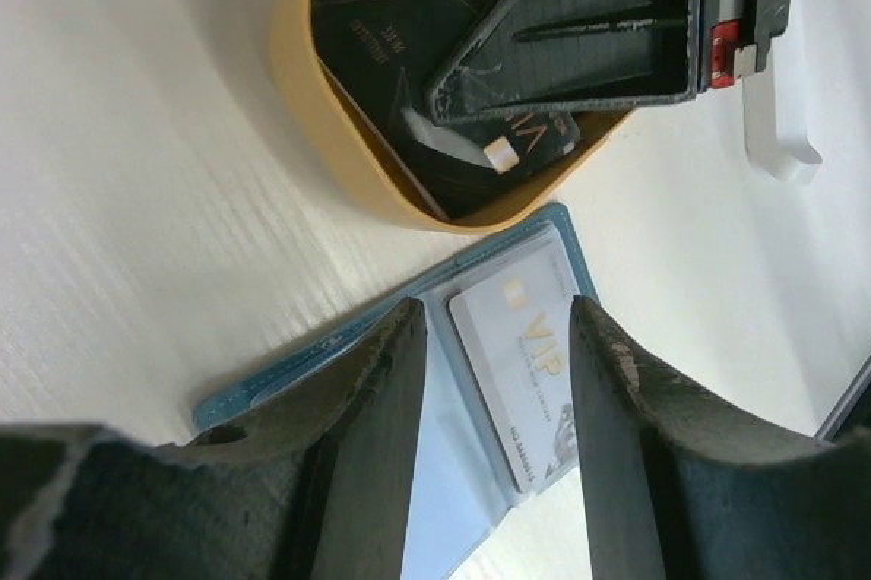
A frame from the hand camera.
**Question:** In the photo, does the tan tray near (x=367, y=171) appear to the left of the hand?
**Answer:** yes

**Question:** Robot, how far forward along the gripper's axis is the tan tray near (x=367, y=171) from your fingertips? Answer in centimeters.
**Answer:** 4.5

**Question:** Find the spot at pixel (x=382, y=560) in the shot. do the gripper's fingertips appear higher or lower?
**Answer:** higher

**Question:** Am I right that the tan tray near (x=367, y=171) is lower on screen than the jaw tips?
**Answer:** no

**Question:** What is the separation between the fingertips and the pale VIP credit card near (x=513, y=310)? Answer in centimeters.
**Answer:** 9.2

